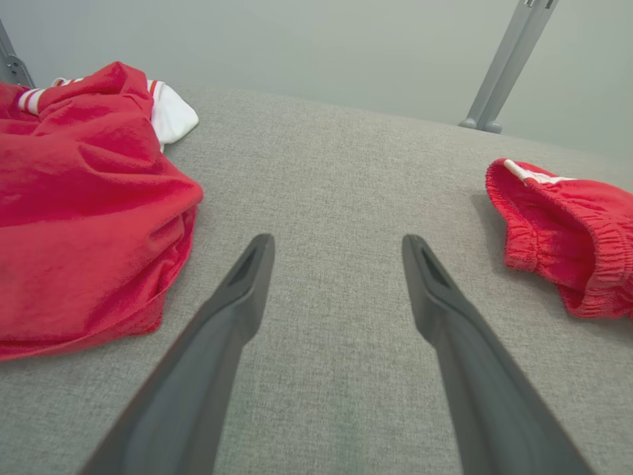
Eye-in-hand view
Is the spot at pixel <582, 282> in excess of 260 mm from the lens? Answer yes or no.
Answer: No.
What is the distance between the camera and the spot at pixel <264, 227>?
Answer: Close to 210 mm.
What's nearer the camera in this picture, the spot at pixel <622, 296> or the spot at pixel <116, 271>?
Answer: The spot at pixel <116, 271> is closer to the camera.
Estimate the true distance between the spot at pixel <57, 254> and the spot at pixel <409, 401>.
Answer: Estimated: 170 mm.
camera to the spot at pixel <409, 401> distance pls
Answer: Depth: 153 mm.
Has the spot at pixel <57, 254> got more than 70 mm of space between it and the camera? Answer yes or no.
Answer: Yes.
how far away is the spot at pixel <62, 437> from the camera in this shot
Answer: The camera is 132 mm from the spot at pixel <62, 437>.
